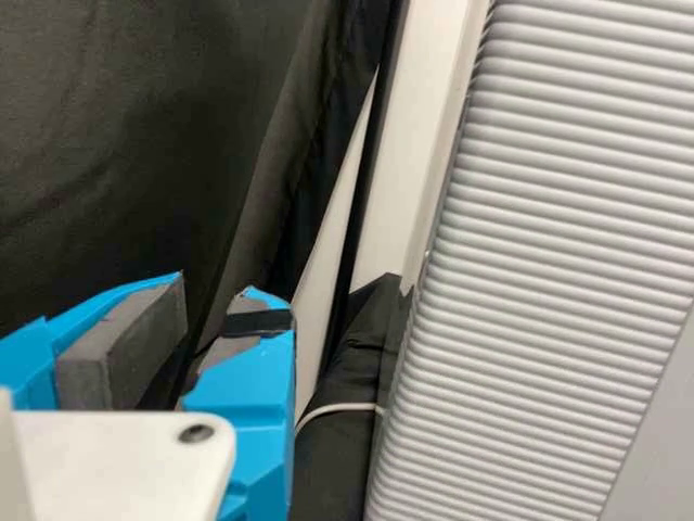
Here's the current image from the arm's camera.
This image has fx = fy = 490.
closer to camera: the ribbed door at (553, 250) or the point at (321, 105)?
Options: the point at (321, 105) | the ribbed door at (553, 250)
the ribbed door at (553, 250)
Compute the depth of the point at (462, 415) in camera coordinates.
Options: 5.1 in | 10.5 in
10.5 in
How far is the point at (462, 415) to the point at (463, 353)?
Options: 1.4 in | 0.7 in | 0.4 in
1.4 in
Next: the point at (463, 353) or the point at (581, 105), which is closer to the camera?
Options: the point at (463, 353) | the point at (581, 105)
the point at (581, 105)
am i right that the point at (436, 421) is further from camera than the point at (605, 179)
Options: No | Yes
Yes
If you measured straight from the ribbed door at (553, 250) to the point at (605, 179) with a ruler, what would you get?
Options: 1.5 in | 0.7 in
1.5 in
